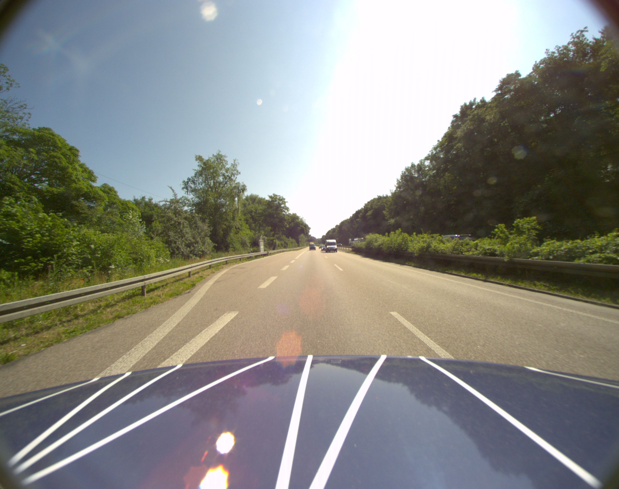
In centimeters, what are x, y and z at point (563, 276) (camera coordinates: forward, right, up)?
(593, 691, -80)

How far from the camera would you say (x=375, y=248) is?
22447mm

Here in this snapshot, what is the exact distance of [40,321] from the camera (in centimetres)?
402

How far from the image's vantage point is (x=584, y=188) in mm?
17882

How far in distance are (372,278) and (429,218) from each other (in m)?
44.2

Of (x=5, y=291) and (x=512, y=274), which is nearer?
(x=5, y=291)

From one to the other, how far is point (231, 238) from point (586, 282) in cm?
2617

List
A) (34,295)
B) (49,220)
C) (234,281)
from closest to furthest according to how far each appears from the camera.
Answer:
(34,295) < (49,220) < (234,281)

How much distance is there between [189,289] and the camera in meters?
8.65

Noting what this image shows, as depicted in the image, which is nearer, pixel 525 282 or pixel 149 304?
pixel 149 304

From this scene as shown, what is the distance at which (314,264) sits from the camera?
1787 cm

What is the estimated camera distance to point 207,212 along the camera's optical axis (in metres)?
23.3

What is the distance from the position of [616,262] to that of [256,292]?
975 centimetres

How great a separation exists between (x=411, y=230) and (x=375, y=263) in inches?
1619

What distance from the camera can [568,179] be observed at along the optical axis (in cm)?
1933

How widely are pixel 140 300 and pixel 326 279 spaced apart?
7.06 m

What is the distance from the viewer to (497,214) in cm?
2900

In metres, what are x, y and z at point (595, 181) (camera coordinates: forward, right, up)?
(18.05, 23.61, 5.47)

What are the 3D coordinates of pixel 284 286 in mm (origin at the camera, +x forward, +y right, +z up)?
(8942, -1075, -1613)

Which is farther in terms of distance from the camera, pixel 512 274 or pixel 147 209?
pixel 147 209

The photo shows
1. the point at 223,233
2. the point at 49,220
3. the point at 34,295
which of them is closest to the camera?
the point at 34,295

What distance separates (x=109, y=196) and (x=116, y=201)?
4.28ft

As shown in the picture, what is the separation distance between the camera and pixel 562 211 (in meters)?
20.0
